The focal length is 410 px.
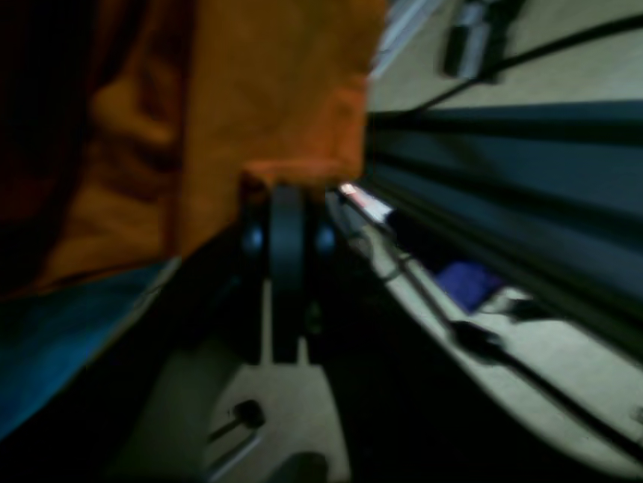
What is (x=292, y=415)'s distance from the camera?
3.425 feet

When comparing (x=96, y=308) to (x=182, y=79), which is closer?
(x=182, y=79)

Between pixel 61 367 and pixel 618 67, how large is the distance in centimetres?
120.3

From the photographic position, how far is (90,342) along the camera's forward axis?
6.65 inches

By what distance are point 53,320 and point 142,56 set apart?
110 mm

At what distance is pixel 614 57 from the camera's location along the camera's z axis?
0.969 meters

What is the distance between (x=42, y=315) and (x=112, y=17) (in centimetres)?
11.4

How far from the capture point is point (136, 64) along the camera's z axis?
11.9 cm

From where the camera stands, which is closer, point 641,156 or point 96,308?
point 641,156

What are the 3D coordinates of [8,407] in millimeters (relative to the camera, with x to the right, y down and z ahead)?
(-137, 73, 163)

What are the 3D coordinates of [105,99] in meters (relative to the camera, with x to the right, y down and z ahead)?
(-0.066, -0.043, 0.120)

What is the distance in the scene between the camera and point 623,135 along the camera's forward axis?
0.455 ft

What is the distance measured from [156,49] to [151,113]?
0.060ft

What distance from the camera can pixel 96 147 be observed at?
4.91 inches

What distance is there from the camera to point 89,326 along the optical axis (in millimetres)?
164

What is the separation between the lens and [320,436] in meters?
1.067

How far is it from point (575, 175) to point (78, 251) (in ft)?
0.555

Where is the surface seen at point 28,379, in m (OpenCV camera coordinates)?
(-0.126, 0.059, 0.161)

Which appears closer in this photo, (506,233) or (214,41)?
(214,41)

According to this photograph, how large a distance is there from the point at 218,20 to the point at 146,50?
0.024 metres

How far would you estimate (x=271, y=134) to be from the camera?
0.125m
